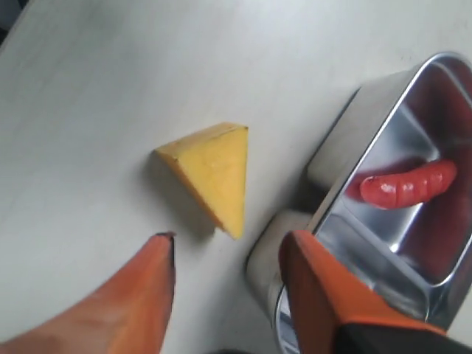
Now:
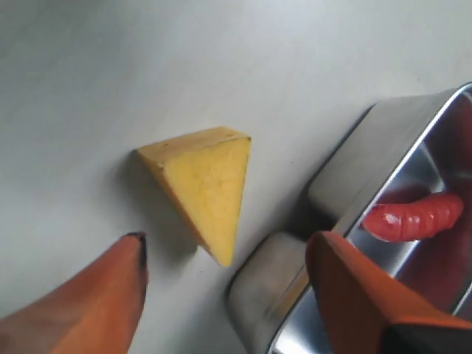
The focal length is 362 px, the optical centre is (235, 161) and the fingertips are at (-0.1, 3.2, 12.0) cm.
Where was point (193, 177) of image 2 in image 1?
[202, 165]
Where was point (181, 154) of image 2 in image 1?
[191, 147]
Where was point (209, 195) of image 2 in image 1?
[218, 178]
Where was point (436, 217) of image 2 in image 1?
[430, 183]
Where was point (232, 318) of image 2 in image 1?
[251, 287]
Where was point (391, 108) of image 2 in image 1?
[373, 87]
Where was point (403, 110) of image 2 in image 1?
[382, 88]
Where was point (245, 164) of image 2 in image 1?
[245, 149]
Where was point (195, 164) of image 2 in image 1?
[203, 154]
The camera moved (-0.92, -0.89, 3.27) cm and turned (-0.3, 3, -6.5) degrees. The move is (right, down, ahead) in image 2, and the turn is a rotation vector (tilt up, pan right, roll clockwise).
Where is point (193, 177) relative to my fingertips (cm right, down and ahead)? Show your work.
In image 1: (202, 165)
Lens distortion: small
Without the rotation = (202, 165) rotated by (0.3, -3, 6.5) degrees = (183, 158)
Shift in y = 158 - 177 = -19 px
Pixels from centre = 158 - 161 = -3 px
Depth = (focal length × move down - pixels from centre × move ahead) / shift = (362 × (-0.89) - (-3) × 3.27) / (-19) = (-322.18 - (-9.81)) / (-19) = -312.37 / (-19) = 16.4 cm
Right of the camera = (x - centre x) × depth / focal length = (193 - 235) × 16.4 / 362 = -1.9 cm
Down from the camera = (y - centre y) × depth / focal length = (177 - 161) × 16.4 / 362 = 0.7 cm
From the fingertips = (right, down, depth) - fingertips = (-1.9, 0.7, 16.4) - (-0.1, 3.2, 12.0) = (-1.8, -2.5, 4.4) cm
Would closing now pinch that exact spot? no
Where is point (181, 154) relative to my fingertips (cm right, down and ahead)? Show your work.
In image 1: (191, 147)
Lens distortion: small
Without the rotation = (191, 147) rotated by (0.3, -3, 6.5) degrees = (174, 139)
Shift in y = 139 - 154 = -15 px
Pixels from centre = 139 - 161 = -22 px
Depth = (focal length × move down - pixels from centre × move ahead) / shift = (362 × (-0.89) - (-22) × 3.27) / (-15) = (-322.18 - (-71.94)) / (-15) = -250.24 / (-15) = 16.7 cm
Right of the camera = (x - centre x) × depth / focal length = (181 - 235) × 16.7 / 362 = -2.5 cm
Down from the camera = (y - centre y) × depth / focal length = (154 - 161) × 16.7 / 362 = -0.3 cm
From the fingertips = (right, down, depth) - fingertips = (-2.5, -0.3, 16.7) - (-0.1, 3.2, 12.0) = (-2.4, -3.5, 4.7) cm
Would closing now pinch that exact spot? no
